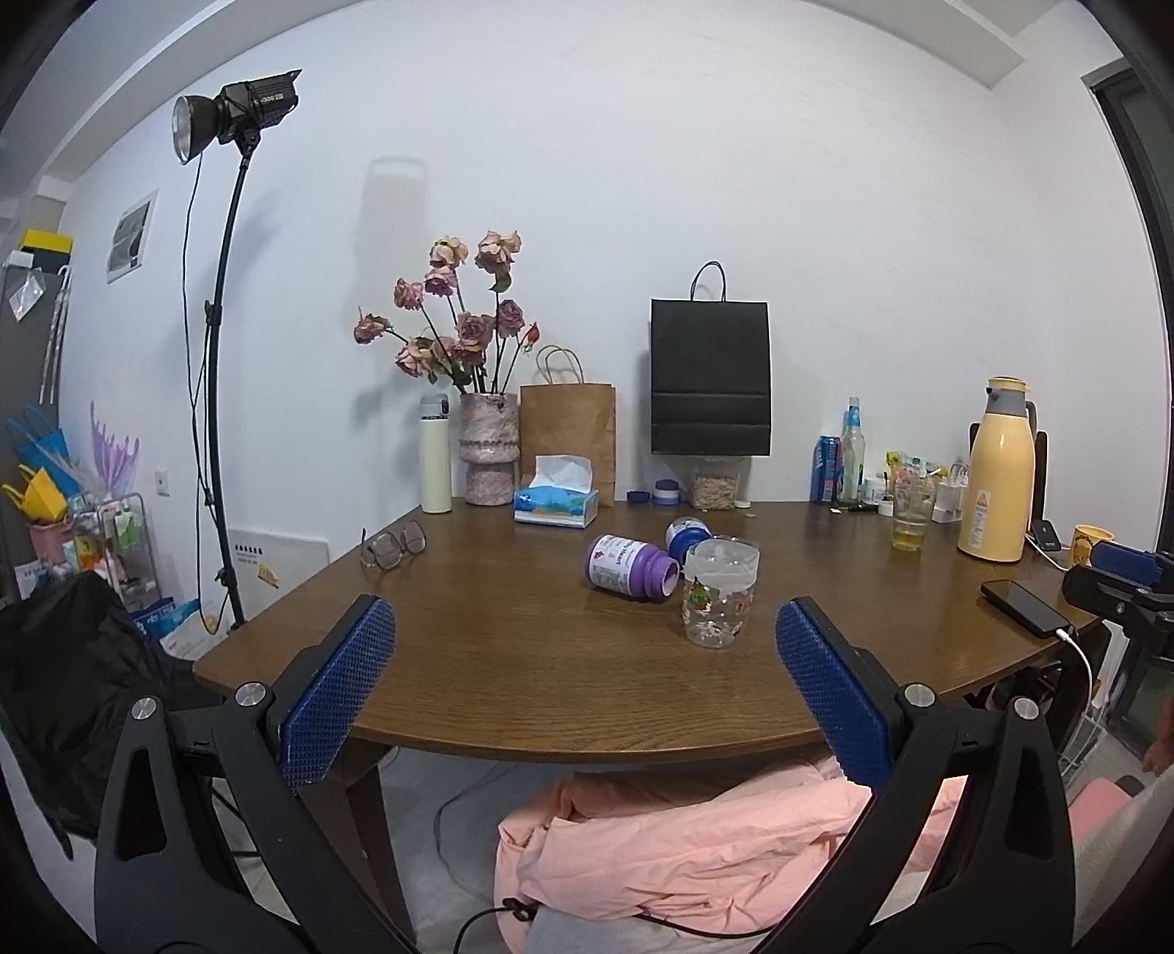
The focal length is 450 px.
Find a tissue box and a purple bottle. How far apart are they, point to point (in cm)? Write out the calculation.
Tissue box: at (536, 505), depth ~ 80.3 cm
Purple bottle: at (621, 564), depth ~ 48.9 cm
Gap in the image plane ~ 13.2 cm
Depth gap = 80.3 - 48.9 = 31.4 cm
Straight-line distance = sqrt(gap in the image plane**2 + depth gap**2) = sqrt(13.2**2 + 31.4**2) = 34.1 cm
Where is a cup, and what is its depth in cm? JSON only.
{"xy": [915, 492], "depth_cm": 61.6}
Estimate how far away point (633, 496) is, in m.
1.02
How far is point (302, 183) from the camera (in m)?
0.94
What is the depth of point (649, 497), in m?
1.02
